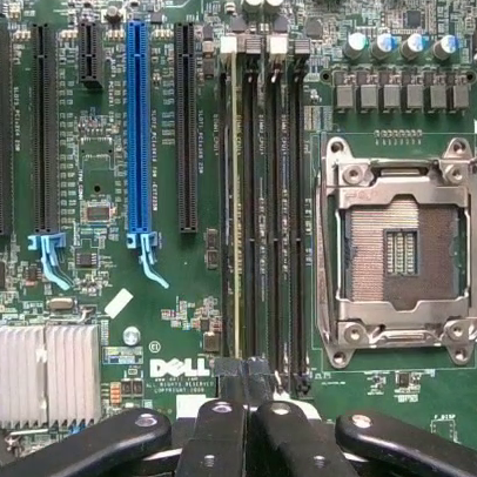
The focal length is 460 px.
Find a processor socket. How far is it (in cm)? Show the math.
Position in the image: (400, 222)
Edges: (399, 160), (402, 347)
Apparent size = √((402 - 399)² + (347 - 160)²) = 187 px
Physical size ≈ 8.3 cm
Distance from the camera = focal length × physical size / apparent size = 460 × 8.3 / 187 = 20.4 cm
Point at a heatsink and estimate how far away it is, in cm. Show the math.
Position in the image: (45, 367)
Edges: (43, 327), (47, 423)
Apparent size = √((47 - 43)² + (423 - 327)²) = 96 px
Physical size ≈ 4.2 cm
Distance from the camera = focal length × physical size / apparent size = 460 × 4.2 / 96 = 20.1 cm
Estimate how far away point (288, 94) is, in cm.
20.5
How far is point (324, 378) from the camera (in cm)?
20.8
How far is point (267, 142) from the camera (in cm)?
20.5
